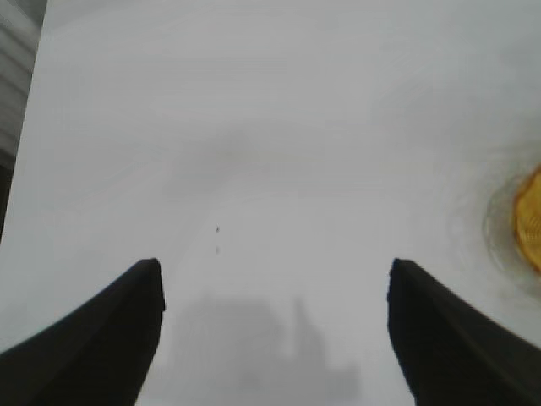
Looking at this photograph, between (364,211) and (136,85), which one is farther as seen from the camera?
(136,85)

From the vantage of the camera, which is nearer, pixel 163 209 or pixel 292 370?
pixel 292 370

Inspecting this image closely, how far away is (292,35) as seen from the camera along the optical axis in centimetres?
43.6

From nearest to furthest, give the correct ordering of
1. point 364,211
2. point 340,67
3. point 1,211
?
point 364,211 → point 340,67 → point 1,211

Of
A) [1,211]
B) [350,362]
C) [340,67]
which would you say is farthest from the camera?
[1,211]

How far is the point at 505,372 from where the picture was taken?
0.241 ft

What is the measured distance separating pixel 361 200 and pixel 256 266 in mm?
105

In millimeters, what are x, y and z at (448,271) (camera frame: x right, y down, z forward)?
(136, 63, 346)

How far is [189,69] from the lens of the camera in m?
0.433

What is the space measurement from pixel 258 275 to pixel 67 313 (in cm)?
16.1

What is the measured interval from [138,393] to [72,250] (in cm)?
31.0

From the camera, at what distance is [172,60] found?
0.438 metres

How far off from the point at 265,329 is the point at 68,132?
0.265 metres

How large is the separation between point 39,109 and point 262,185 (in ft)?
0.787

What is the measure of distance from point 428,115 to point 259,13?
0.654 ft

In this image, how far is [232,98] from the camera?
418mm

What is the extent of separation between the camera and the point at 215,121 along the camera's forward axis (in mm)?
411

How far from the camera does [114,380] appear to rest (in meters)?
0.087

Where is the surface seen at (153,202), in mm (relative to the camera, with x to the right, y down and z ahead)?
(-109, 10, 389)

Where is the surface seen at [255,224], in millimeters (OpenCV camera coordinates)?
(-17, 28, 374)

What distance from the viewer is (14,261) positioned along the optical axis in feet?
1.255

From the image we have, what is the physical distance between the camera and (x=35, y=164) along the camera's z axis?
413mm

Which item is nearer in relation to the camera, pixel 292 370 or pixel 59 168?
pixel 292 370
